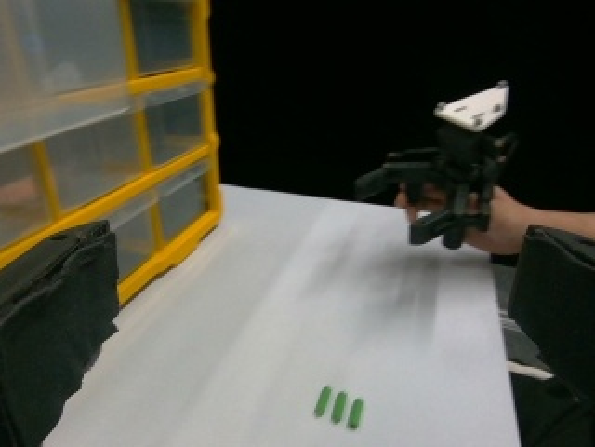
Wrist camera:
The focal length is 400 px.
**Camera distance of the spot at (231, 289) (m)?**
0.442

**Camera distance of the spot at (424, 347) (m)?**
0.373

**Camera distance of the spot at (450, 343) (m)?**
0.377

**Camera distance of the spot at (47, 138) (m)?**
0.298

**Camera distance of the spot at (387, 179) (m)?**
0.432

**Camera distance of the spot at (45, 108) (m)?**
0.267

